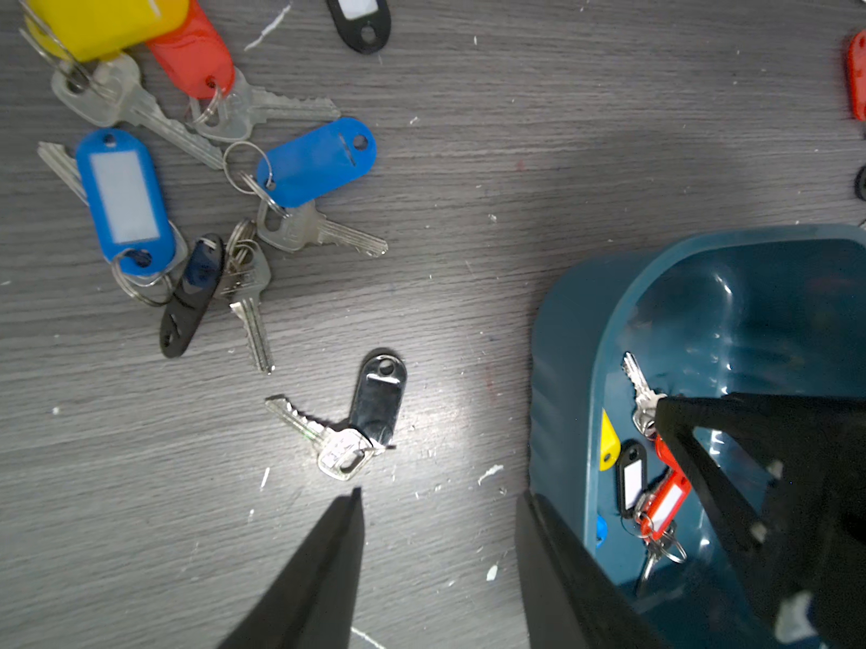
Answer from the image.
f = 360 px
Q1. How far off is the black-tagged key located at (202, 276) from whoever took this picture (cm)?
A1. 13.1

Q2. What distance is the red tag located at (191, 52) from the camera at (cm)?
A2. 12.7

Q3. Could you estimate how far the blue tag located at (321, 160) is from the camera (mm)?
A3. 145

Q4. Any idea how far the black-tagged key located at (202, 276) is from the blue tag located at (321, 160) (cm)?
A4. 6.1

